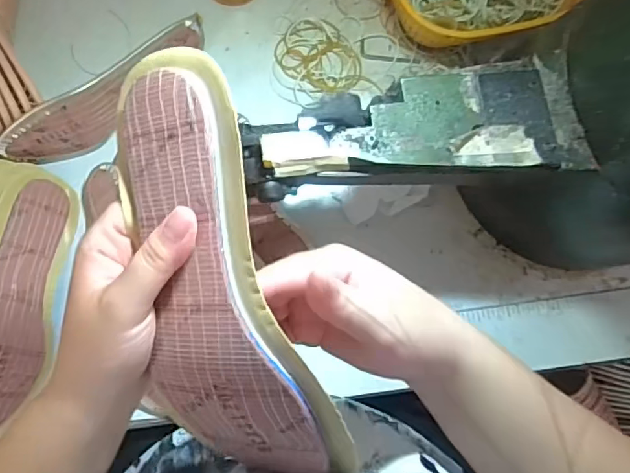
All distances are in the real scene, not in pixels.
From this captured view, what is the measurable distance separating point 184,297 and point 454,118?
0.737ft

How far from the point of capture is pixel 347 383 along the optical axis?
1.575 ft

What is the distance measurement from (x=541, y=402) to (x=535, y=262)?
25.3 centimetres

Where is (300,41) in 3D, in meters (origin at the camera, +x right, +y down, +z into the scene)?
(-0.016, -0.214, 0.545)

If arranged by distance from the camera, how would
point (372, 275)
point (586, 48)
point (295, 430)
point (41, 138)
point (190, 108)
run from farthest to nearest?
1. point (41, 138)
2. point (586, 48)
3. point (372, 275)
4. point (295, 430)
5. point (190, 108)

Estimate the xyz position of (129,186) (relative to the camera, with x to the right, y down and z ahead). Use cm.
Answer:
(-10.0, -2.7, 26.6)

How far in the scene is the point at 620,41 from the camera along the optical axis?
33.0cm

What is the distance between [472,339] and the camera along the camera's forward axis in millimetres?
312

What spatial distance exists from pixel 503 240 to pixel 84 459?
0.425 metres

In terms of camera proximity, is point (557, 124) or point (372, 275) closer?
point (372, 275)

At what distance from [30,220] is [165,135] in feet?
0.949

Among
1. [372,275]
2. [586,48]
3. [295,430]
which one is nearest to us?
[295,430]

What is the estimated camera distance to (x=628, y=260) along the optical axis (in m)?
0.489

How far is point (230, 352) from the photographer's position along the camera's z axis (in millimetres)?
253

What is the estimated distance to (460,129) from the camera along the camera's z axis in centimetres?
36.4

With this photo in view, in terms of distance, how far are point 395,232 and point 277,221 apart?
125 millimetres

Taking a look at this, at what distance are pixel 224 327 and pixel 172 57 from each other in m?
0.138

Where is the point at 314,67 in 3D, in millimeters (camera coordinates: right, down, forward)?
(-2, -184, 546)

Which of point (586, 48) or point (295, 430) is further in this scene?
point (586, 48)

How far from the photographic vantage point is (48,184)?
1.573 feet

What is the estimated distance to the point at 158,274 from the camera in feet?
0.809

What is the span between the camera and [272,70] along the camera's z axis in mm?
541
